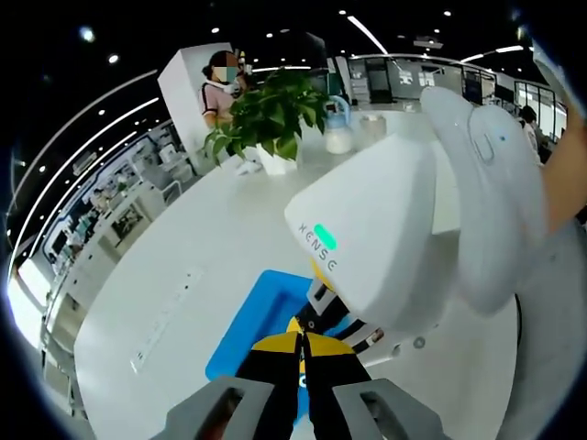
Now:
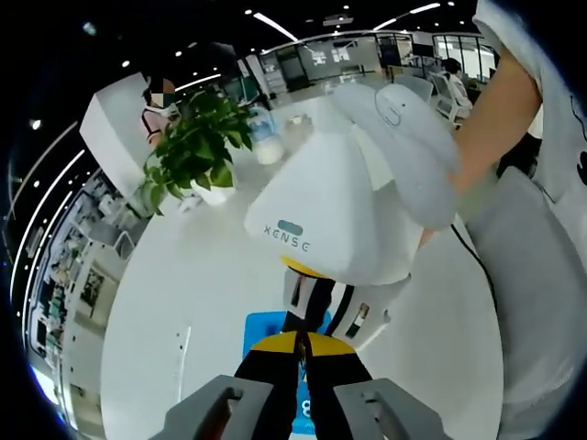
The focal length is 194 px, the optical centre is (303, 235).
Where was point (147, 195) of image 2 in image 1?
[210, 145]
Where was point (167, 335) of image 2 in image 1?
[177, 274]
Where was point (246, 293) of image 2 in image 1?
[272, 257]
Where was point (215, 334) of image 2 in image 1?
[224, 284]
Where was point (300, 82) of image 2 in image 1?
[383, 97]
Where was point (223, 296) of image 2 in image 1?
[248, 253]
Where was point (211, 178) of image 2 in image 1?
[277, 146]
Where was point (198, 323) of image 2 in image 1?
[213, 270]
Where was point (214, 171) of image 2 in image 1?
[281, 141]
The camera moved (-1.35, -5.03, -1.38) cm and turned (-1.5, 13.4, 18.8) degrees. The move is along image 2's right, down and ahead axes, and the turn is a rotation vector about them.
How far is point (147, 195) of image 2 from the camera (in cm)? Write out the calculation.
Match in image 1: (210, 145)
Lens distortion: too large to triangulate
Depth ≈ 40.1 cm
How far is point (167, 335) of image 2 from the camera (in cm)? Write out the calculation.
Match in image 1: (177, 274)
Lens distortion: too large to triangulate
Depth ≈ 32.9 cm
